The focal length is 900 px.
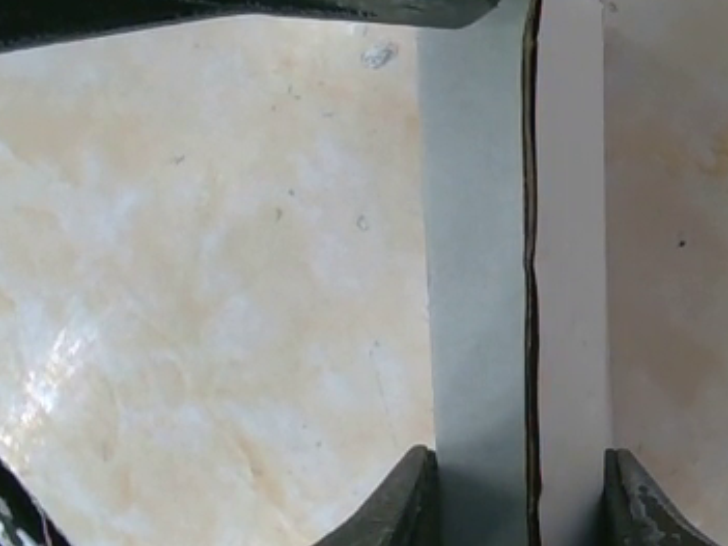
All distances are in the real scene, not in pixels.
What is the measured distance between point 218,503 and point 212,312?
52mm

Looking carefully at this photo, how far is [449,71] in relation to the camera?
4.68 inches

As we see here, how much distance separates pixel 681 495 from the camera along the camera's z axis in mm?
193

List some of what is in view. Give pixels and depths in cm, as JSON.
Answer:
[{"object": "paper box", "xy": [509, 210], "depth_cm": 11.7}]

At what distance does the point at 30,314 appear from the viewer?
0.270 m

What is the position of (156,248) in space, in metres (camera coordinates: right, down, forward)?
(-0.052, -0.006, 0.249)

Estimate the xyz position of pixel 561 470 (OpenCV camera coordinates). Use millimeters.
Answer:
(27, 27, 121)

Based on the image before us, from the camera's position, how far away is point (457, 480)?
0.124 metres

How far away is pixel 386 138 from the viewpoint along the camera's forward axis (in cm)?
21.7

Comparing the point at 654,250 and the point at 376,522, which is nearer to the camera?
the point at 376,522

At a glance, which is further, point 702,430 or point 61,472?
point 61,472

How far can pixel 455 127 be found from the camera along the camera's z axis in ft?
0.392

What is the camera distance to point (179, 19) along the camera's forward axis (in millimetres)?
108

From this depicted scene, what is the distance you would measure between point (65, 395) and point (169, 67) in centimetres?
9.6

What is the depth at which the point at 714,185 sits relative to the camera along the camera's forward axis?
0.183 m

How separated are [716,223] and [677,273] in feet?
0.045

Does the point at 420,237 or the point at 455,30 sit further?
the point at 420,237

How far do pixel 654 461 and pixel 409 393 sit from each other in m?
0.062
